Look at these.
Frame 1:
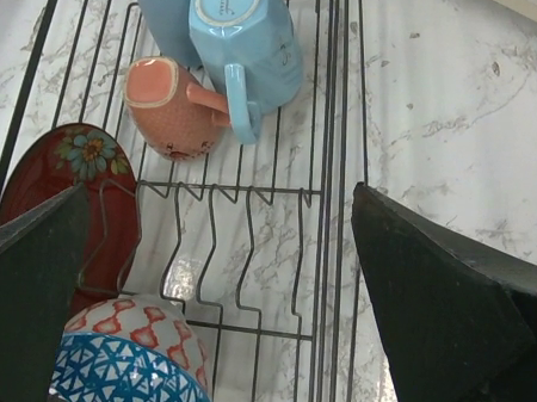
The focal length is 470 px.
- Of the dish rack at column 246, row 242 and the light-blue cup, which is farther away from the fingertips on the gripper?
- the dish rack
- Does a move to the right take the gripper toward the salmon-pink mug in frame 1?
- no
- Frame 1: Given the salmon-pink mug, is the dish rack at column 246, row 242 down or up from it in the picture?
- down
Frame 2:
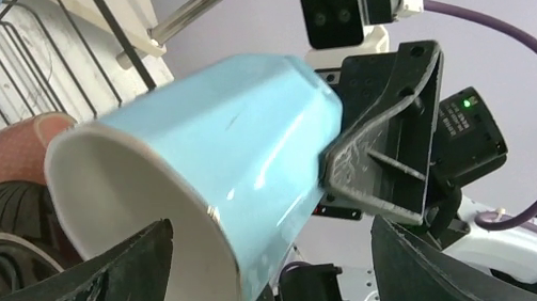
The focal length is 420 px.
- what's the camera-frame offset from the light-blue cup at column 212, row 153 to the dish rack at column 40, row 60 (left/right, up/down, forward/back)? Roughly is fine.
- 25 centimetres left, 12 centimetres up and 34 centimetres forward
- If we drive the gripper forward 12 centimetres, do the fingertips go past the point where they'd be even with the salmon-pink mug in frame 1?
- no
